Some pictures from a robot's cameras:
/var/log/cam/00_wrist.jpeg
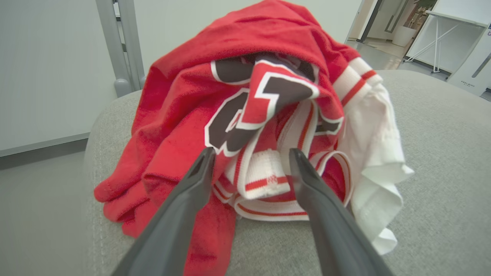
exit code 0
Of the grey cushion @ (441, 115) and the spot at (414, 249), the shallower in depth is the spot at (414, 249).
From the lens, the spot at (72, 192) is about forty-nine centimetres away.
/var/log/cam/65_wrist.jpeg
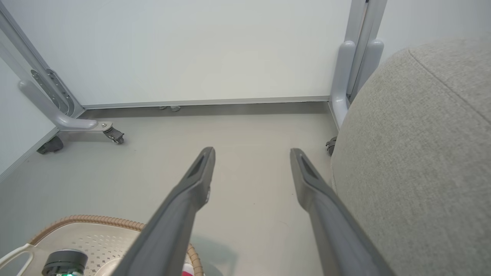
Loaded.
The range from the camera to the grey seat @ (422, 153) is thirteen centimetres.
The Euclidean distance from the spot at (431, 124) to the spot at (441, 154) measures three centimetres.
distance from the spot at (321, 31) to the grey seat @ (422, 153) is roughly forty-three centimetres
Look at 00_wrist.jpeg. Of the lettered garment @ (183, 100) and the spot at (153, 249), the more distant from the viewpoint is the lettered garment @ (183, 100).
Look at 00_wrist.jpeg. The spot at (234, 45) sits ten centimetres from the camera.
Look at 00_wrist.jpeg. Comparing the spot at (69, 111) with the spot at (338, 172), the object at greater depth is the spot at (69, 111).
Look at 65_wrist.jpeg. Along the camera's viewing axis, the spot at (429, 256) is eleven centimetres out.
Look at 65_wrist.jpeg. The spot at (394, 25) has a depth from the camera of forty-two centimetres.
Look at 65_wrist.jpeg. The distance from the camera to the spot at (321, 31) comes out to forty-six centimetres.
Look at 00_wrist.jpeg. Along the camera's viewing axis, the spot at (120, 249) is thirteen centimetres out.
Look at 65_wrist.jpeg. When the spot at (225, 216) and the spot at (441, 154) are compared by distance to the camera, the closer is the spot at (441, 154).
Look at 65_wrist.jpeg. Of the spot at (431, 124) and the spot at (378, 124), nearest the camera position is the spot at (431, 124).
